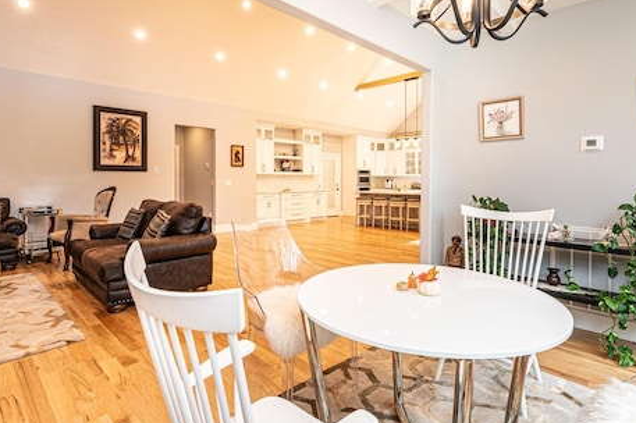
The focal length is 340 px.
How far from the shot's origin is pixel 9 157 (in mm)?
4824

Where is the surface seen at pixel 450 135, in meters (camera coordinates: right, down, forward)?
(1.39, -0.81, 3.51)

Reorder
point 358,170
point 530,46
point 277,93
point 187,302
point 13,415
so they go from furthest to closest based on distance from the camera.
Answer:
1. point 358,170
2. point 277,93
3. point 530,46
4. point 13,415
5. point 187,302

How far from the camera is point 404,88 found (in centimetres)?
894

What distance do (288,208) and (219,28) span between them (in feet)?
15.2

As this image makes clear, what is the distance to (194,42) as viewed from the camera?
5.37m

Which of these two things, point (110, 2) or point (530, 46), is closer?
point (530, 46)

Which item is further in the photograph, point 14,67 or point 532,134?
point 14,67

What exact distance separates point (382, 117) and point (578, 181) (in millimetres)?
7527

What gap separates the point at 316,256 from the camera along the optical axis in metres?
5.25

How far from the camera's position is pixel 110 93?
556 centimetres

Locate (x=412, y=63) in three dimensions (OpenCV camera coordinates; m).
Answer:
(0.91, -1.43, 3.16)

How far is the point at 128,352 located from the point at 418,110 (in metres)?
9.36

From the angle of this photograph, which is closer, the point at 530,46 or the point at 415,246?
the point at 530,46

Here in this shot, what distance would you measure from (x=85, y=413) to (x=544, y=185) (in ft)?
11.7

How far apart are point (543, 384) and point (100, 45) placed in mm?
6374

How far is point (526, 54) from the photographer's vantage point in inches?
116

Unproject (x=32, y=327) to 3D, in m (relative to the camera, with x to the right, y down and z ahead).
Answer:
(-2.19, 0.87, 2.72)

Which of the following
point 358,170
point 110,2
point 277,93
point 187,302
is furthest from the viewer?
point 358,170

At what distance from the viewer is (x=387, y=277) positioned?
166 centimetres

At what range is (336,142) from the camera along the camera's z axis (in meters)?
10.3

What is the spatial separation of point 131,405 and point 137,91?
5519 mm

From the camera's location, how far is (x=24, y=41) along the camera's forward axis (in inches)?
176
